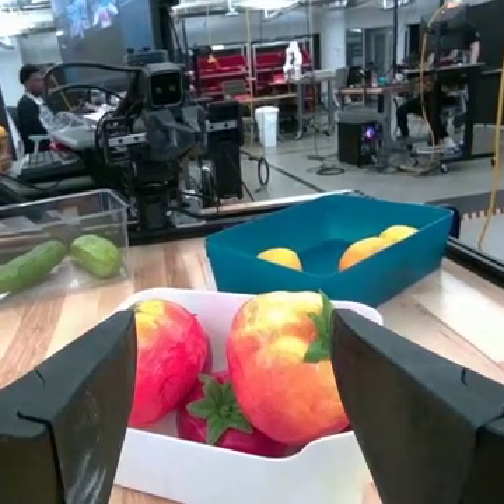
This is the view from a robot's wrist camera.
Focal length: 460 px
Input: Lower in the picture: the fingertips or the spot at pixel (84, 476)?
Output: The spot at pixel (84, 476).
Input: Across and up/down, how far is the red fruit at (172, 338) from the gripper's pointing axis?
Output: Left 2.1 cm, down 10.3 cm.
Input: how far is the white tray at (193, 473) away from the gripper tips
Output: 17.8 cm.
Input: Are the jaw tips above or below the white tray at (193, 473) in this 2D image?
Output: Above.
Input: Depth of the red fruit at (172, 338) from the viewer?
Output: 30.3 cm.
